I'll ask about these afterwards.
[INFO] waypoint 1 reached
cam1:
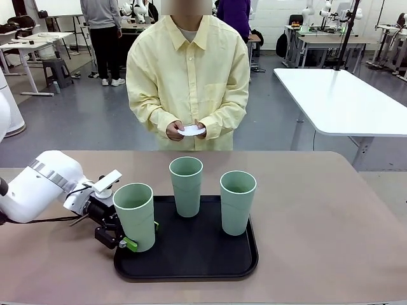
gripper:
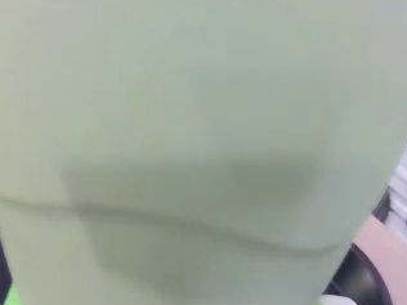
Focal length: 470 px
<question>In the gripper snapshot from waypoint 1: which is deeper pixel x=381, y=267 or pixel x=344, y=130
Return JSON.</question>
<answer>{"result": "pixel x=381, y=267"}</answer>
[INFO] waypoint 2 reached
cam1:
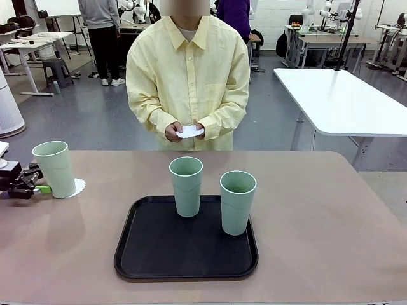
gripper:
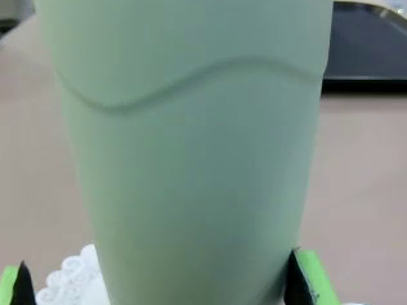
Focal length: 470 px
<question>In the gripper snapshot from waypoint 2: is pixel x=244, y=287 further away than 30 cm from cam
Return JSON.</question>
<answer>{"result": false}</answer>
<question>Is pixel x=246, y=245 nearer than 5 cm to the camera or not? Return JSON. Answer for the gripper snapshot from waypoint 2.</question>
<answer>{"result": false}</answer>
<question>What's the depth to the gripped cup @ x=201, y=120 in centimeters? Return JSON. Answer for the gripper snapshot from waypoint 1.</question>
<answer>{"result_cm": 5.8}</answer>
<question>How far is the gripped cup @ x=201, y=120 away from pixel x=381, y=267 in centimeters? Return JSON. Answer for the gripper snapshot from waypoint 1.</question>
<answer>{"result_cm": 18.9}</answer>
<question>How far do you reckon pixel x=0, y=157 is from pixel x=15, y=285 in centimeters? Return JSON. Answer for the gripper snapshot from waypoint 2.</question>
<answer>{"result_cm": 20.2}</answer>
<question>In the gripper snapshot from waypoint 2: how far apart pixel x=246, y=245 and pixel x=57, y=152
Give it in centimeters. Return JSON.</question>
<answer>{"result_cm": 21.4}</answer>
